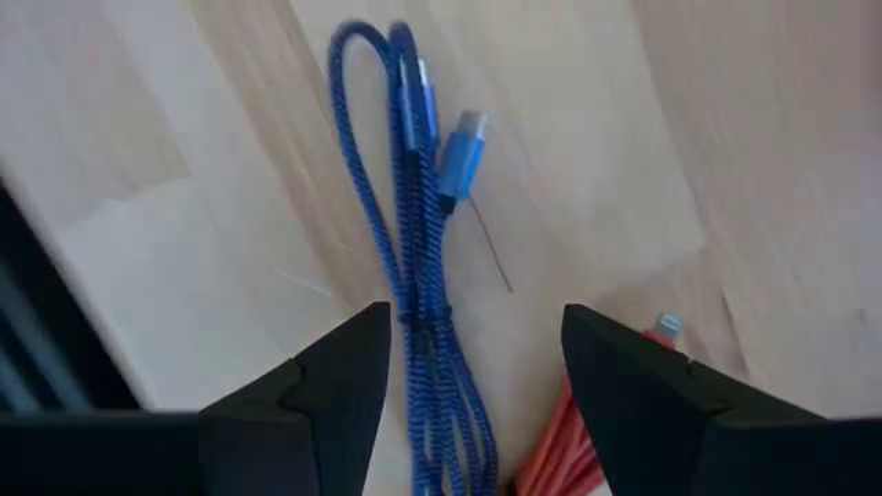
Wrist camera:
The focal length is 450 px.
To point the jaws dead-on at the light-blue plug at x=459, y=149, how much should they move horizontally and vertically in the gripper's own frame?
0.005m to the left / 0.036m up
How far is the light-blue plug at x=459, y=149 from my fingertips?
0.050m
